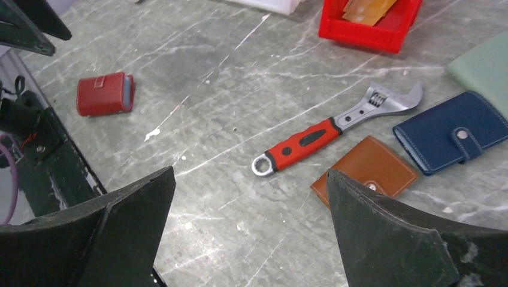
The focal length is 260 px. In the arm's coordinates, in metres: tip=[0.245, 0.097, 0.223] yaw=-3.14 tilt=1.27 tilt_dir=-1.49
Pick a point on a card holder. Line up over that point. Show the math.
Card holder: pixel (445, 137)
Where the gripper would land: (297, 216)
Error right in the image ≈ 0.184 m
Error up in the image ≈ 0.083 m
Image right, in the arm's axes = (cos(yaw), sin(yaw)) = (cos(-3.14), sin(-3.14)) = (-1.000, -0.002)
Image up, in the arm's axes = (-sin(yaw), cos(yaw)) = (0.002, -1.000)
Move = error right × image right + error up × image up = 0.184 × (-1.000, -0.002) + 0.083 × (0.002, -1.000) = (-0.184, -0.083) m
Goal = tip + move = (0.245, 0.097) + (-0.184, -0.083) = (0.061, 0.014) m
Distance to move = √((-0.184)² + (-0.083)²) = 0.202 m
Lined up to begin with (within 0.02 m)? 0.202 ≥ 0.02, so no
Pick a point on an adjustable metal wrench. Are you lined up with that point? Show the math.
Adjustable metal wrench: pixel (381, 103)
Where the gripper would land: (297, 216)
Error right in the image ≈ 0.125 m
Error up in the image ≈ 0.145 m
Image right, in the arm's axes = (cos(yaw), sin(yaw)) = (cos(-3.14), sin(-3.14)) = (-1.000, -0.002)
Image up, in the arm's axes = (-sin(yaw), cos(yaw)) = (0.002, -1.000)
Move = error right × image right + error up × image up = 0.125 × (-1.000, -0.002) + 0.145 × (0.002, -1.000) = (-0.125, -0.145) m
Goal = tip + move = (0.245, 0.097) + (-0.125, -0.145) = (0.120, -0.048) m
Distance to move = √((-0.125)² + (-0.145)²) = 0.191 m
Lined up (within 0.02 m)? 0.191 ≥ 0.02, so no
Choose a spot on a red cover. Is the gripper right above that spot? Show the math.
Red cover: pixel (99, 98)
Where the gripper would land: (297, 216)
Error right in the image ≈ -0.345 m
Error up in the image ≈ 0.214 m
Image right, in the arm's axes = (cos(yaw), sin(yaw)) = (cos(-3.14), sin(-3.14)) = (-1.000, -0.002)
Image up, in the arm's axes = (-sin(yaw), cos(yaw)) = (0.002, -1.000)
Move = error right × image right + error up × image up = -0.345 × (-1.000, -0.002) + 0.214 × (0.002, -1.000) = (0.345, -0.213) m
Goal = tip + move = (0.245, 0.097) + (0.345, -0.213) = (0.590, -0.116) m
Distance to move = √(0.345² + (-0.213)²) = 0.405 m
Lined up (within 0.02 m)? 0.405 ≥ 0.02, so no
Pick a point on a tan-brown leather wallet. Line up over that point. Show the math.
Tan-brown leather wallet: pixel (371, 164)
Where the gripper would land: (297, 216)
Error right in the image ≈ 0.097 m
Error up in the image ≈ 0.058 m
Image right, in the arm's axes = (cos(yaw), sin(yaw)) = (cos(-3.14), sin(-3.14)) = (-1.000, -0.002)
Image up, in the arm's axes = (-sin(yaw), cos(yaw)) = (0.002, -1.000)
Move = error right × image right + error up × image up = 0.097 × (-1.000, -0.002) + 0.058 × (0.002, -1.000) = (-0.097, -0.058) m
Goal = tip + move = (0.245, 0.097) + (-0.097, -0.058) = (0.148, 0.039) m
Distance to move = √((-0.097)² + (-0.058)²) = 0.113 m
Lined up to begin with (within 0.02 m)? 0.113 ≥ 0.02, so no
